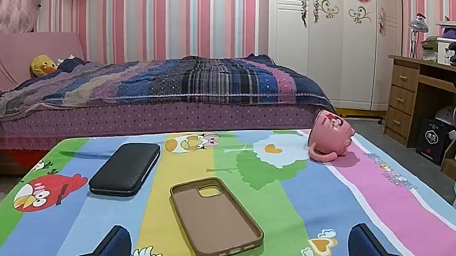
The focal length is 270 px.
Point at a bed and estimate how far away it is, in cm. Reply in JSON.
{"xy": [160, 95], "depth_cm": 116.7}
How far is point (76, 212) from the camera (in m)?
0.309
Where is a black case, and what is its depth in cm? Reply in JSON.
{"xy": [126, 169], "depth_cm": 39.7}
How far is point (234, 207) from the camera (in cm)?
33.4
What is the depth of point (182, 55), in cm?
295.9
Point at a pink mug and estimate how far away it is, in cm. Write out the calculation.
Location: (331, 137)
Opposite edges: (310, 131), (348, 148)
Span in the image = sqrt((348 - 310)^2 + (148 - 131)^2) = 42 px
Real span: about 7.7 cm
Depth = focal length * real span / span in the image = 270 * 7.7 / 42 = 49.5 cm
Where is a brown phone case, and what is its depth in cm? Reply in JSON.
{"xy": [216, 218], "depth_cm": 31.2}
